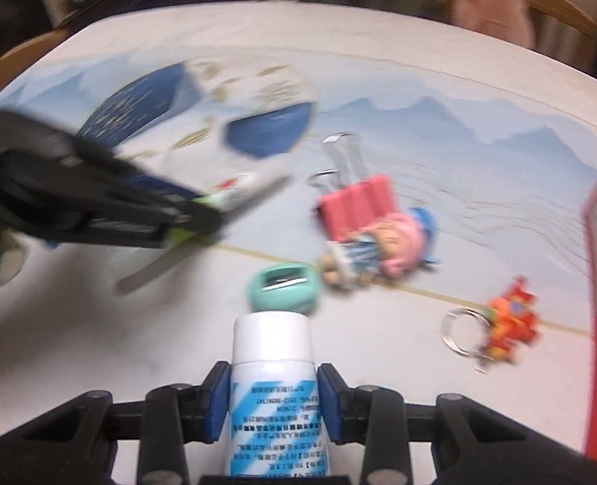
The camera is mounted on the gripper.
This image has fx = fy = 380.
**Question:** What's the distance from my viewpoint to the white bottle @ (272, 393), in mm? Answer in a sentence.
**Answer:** The distance between the lens and the white bottle @ (272, 393) is 116 mm.

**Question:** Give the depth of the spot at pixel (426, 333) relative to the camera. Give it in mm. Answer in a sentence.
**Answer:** The distance from the camera to the spot at pixel (426, 333) is 209 mm.

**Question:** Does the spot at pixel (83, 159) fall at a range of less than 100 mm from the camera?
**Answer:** No

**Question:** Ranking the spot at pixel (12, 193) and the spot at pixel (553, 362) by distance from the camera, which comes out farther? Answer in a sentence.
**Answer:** In terms of distance to the camera, between the spot at pixel (12, 193) and the spot at pixel (553, 362) the larger belongs to the spot at pixel (553, 362).

